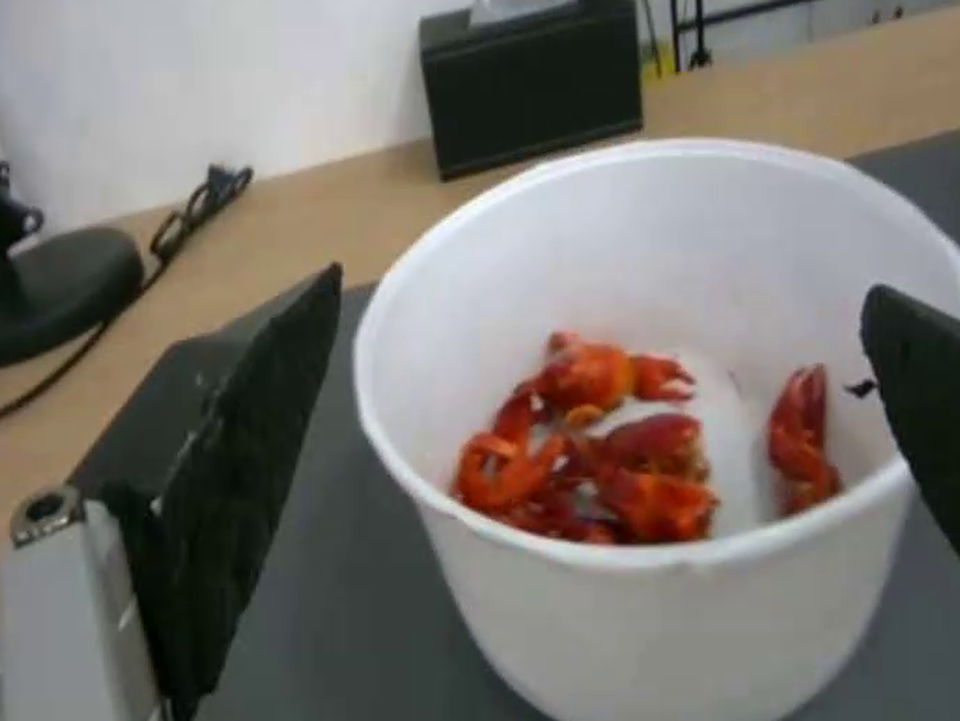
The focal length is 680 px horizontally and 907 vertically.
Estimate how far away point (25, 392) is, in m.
0.491
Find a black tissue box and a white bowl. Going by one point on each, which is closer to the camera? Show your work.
Black tissue box: at (535, 84), depth ≈ 63.0 cm
White bowl: at (726, 252), depth ≈ 34.5 cm
Comparison: 34.5 < 63.0
Answer: white bowl
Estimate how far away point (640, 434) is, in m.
0.295
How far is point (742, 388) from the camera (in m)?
0.336
